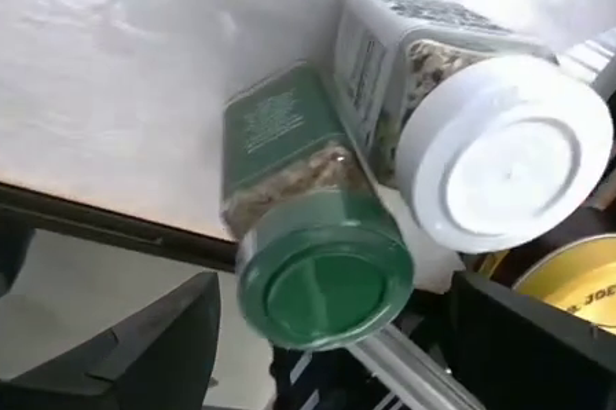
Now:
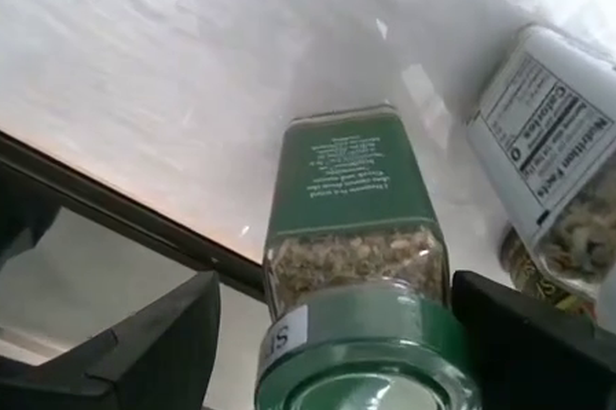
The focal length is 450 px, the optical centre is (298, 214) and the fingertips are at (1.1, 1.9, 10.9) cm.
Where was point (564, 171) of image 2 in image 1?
[372, 98]
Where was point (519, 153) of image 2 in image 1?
[352, 91]
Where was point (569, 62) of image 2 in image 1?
[369, 9]
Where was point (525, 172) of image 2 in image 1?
[358, 105]
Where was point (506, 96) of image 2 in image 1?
[341, 48]
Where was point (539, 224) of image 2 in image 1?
[367, 145]
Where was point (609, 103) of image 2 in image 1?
[385, 37]
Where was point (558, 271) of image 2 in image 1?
[384, 179]
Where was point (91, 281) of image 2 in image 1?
[78, 307]
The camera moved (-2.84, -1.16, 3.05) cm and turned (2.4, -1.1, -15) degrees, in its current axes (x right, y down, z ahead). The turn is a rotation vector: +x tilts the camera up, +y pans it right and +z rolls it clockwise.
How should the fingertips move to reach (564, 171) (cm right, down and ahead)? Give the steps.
In image 1: (372, 98)
Lens distortion: small
With the camera's turn undone = (372, 98) rotated by (-2.4, 1.1, 15) degrees = (405, 141)
Parallax in x = 405 - 564 = -159 px
Pixels from centre = 405 - 298 = 107 px
Depth = (focal length * move right - pixels from centre * move ahead) / parallax = (450 * (-2.84) - 107 * 3.05) / (-159) = (-1278 - 326.35) / (-159) = -1604.35 / (-159) = 10.1 cm
Right of the camera = (x - centre x) * depth / focal length = (564 - 298) * 10.1 / 450 = 6.0 cm
Down from the camera = (y - centre y) * depth / focal length = (171 - 214) * 10.1 / 450 = -1.0 cm
Offset = (right, down, depth) - fingertips = (6.0, -1.0, 10.1) - (1.1, 1.9, 10.9) = (4.9, -2.9, -0.8) cm
Would closing now pinch that exact spot? no
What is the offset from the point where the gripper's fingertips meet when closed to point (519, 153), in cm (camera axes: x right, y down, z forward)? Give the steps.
In image 1: (352, 91)
Lens distortion: small
With the camera's turn undone = (352, 91) rotated by (-2.4, 1.1, 15) degrees = (388, 130)
Parallax in x = 388 - 519 = -131 px
Pixels from centre = 388 - 298 = 90 px
Depth = (focal length * move right - pixels from centre * move ahead) / parallax = (450 * (-2.84) - 90 * 3.05) / (-131) = (-1278 - 274.5) / (-131) = -1552.5 / (-131) = 11.9 cm
Right of the camera = (x - centre x) * depth / focal length = (519 - 298) * 11.9 / 450 = 5.8 cm
Down from the camera = (y - centre y) * depth / focal length = (153 - 214) * 11.9 / 450 = -1.6 cm
Offset = (right, down, depth) - fingertips = (5.8, -1.6, 11.9) - (1.1, 1.9, 10.9) = (4.7, -3.5, 1.0) cm
Would closing now pinch that exact spot? no
